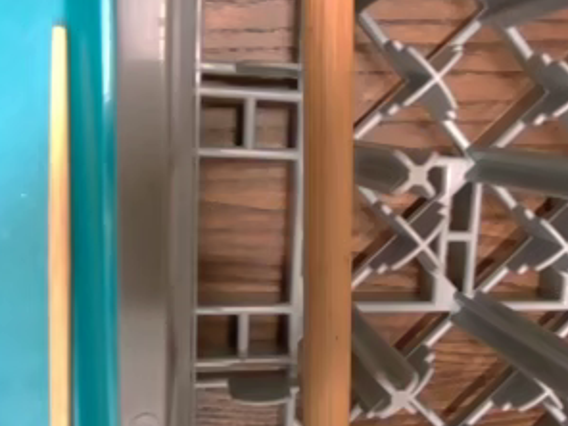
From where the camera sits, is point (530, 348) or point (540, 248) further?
point (540, 248)

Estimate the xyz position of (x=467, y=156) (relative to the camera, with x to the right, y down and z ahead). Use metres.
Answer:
(0.064, -0.020, 0.216)

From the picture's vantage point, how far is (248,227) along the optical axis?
0.221 m

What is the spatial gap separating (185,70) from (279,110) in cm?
3.4

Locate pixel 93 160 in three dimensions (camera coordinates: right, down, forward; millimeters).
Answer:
(-63, -17, 212)

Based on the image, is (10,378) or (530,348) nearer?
(530,348)

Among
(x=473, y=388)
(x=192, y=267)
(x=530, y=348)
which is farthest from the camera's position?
(x=473, y=388)

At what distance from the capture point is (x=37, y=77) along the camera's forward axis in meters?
0.208

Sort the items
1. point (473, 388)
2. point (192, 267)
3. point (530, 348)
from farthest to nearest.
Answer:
1. point (473, 388)
2. point (192, 267)
3. point (530, 348)

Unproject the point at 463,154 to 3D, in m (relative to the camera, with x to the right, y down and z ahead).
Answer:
(0.064, -0.021, 0.219)

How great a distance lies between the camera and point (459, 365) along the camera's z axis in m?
0.238

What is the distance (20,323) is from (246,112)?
0.106 meters

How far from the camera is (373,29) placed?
0.697ft

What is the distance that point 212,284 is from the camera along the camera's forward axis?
0.222 meters

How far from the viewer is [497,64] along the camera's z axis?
0.224 m

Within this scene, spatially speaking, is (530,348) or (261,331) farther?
(261,331)

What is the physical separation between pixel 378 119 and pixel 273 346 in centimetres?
9.0

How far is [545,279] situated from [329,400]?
176 millimetres

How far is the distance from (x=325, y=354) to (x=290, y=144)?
13.7 cm

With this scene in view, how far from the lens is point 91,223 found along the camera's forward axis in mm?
215

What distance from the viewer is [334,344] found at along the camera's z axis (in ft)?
0.292

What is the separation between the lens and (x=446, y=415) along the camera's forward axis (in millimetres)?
239
